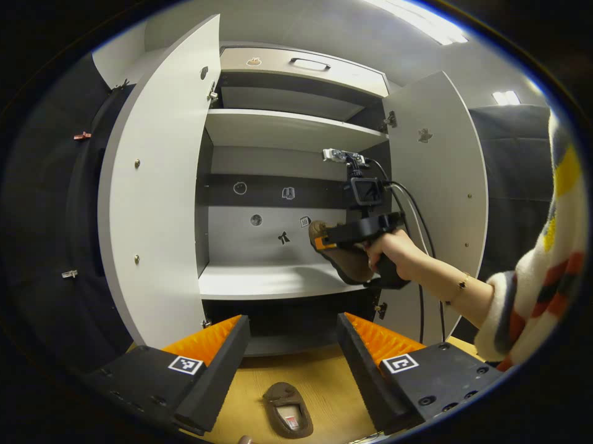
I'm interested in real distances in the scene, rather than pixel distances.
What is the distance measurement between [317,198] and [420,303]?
1.709 ft

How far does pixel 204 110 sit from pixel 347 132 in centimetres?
37.6

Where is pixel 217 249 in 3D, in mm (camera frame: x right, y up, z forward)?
(-269, -106, 632)

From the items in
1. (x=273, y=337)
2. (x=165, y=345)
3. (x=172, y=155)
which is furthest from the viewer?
(x=273, y=337)

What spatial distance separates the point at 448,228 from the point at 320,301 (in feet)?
1.879

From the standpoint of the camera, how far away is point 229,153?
621 millimetres

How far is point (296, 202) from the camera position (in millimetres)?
694

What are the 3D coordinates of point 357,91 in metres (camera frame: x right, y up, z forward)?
(0.191, 0.460, 0.464)

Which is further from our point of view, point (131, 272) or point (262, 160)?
point (262, 160)

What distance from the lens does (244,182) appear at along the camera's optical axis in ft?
2.109

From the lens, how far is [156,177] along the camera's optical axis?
183mm

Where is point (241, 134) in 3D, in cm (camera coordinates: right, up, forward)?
(-16.2, 29.6, 51.8)

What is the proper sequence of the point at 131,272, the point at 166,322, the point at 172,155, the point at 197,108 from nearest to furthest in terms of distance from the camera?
the point at 131,272, the point at 166,322, the point at 172,155, the point at 197,108

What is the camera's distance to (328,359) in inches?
19.27

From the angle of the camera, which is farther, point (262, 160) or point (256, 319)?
point (262, 160)

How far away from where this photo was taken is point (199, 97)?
271mm

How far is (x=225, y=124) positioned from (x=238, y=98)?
0.703 feet

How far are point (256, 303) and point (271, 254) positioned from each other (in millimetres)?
228

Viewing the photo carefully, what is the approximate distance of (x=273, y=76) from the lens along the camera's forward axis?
408mm

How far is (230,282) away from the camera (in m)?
0.440

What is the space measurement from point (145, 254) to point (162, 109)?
188 millimetres

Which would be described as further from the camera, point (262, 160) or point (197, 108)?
point (262, 160)

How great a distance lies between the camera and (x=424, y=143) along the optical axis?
34.7 centimetres
